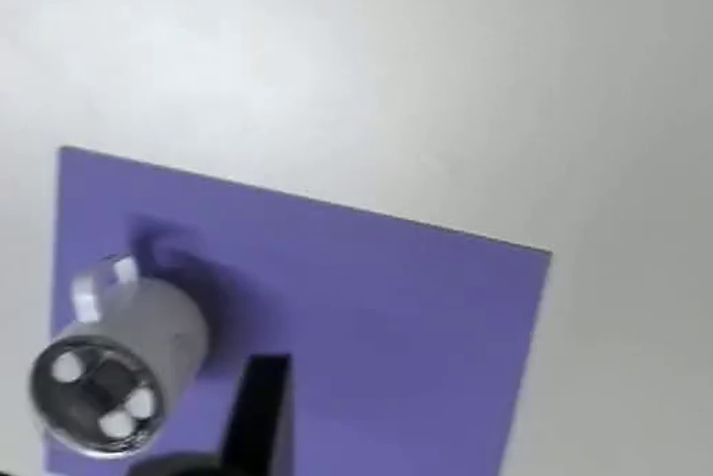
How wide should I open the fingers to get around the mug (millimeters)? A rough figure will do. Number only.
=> 79
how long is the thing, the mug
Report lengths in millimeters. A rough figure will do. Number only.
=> 119
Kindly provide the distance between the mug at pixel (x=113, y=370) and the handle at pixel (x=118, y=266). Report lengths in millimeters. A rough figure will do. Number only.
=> 89
